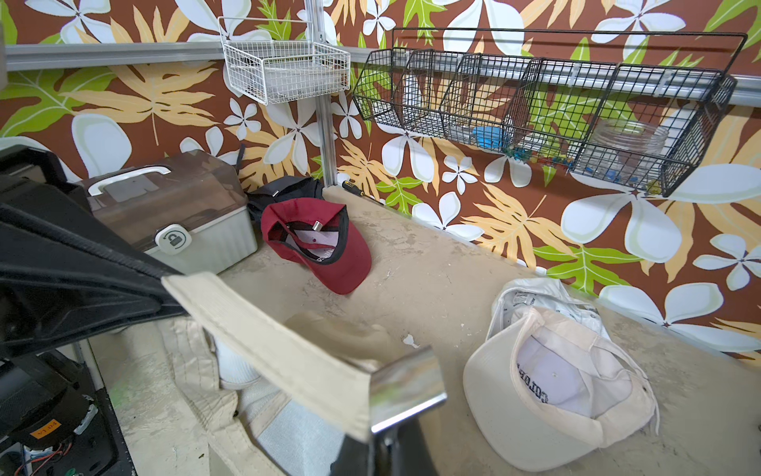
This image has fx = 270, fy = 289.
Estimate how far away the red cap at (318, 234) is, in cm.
59.8
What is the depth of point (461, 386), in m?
0.43
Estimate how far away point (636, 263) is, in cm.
53.2
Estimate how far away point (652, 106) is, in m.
0.42
